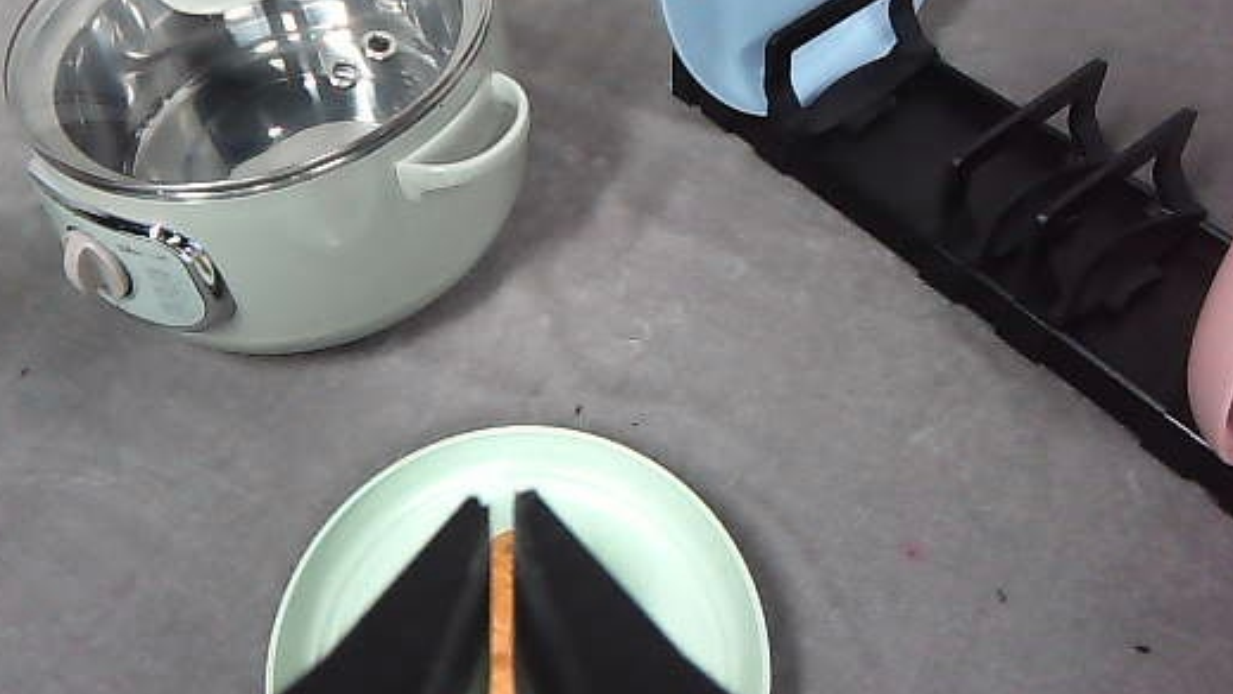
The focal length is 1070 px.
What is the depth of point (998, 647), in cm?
42.9
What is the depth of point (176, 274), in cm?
48.7
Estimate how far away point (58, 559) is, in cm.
50.6
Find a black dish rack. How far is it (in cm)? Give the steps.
Position in the image: (1124, 269)
Opposite edges: (948, 295), (1099, 96)
Size in the image = √((1099 − 948)² + (295 − 96)²) = 250 px
Physical size ≈ 12.3 cm
Depth = focal length × physical size ÷ size in the image = 1070 × 12.3 ÷ 250 = 52.6 cm
